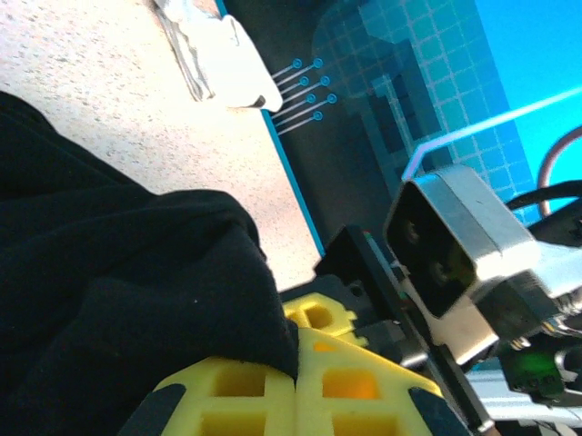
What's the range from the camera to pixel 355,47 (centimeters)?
approx. 65.6cm
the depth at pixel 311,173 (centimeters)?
approx. 74.6cm
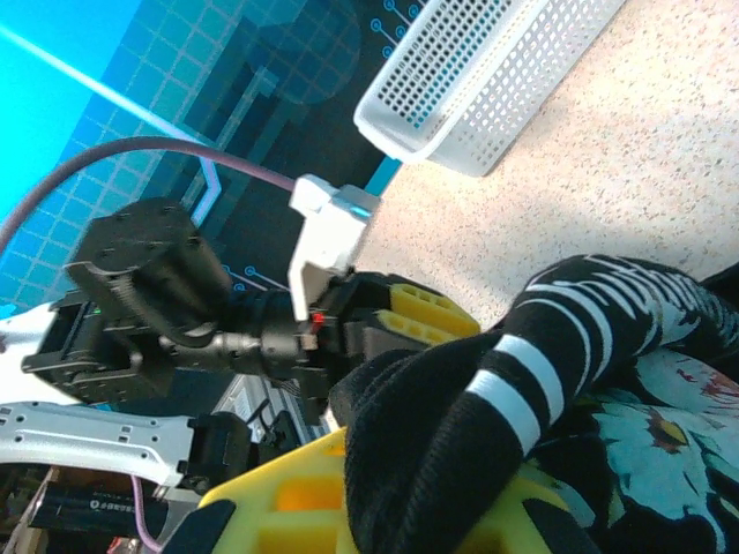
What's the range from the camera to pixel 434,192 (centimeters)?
approx. 60.8cm
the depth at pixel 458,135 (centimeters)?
approx. 46.9cm
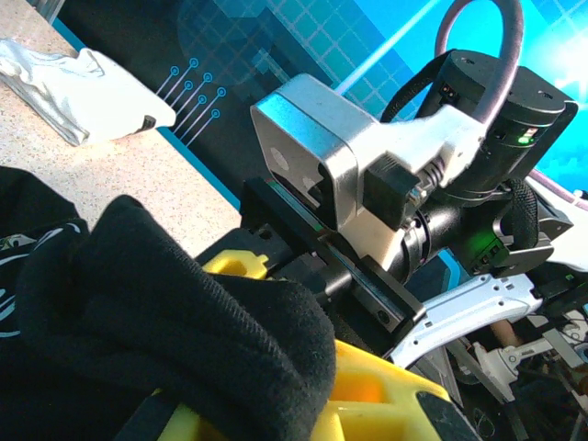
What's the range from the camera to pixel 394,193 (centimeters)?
approx. 11.0cm
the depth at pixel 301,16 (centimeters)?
approx. 61.1cm
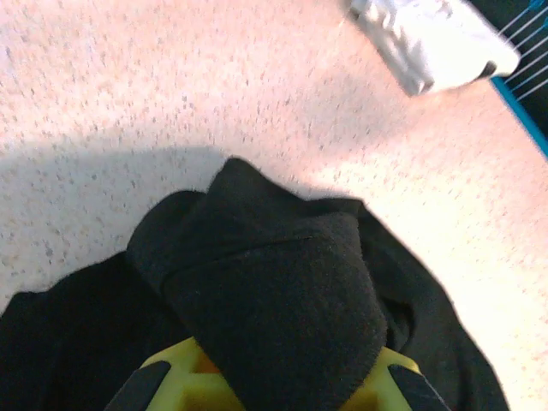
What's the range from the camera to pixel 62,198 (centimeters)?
approx. 23.9cm
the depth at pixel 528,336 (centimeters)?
approx. 35.6cm
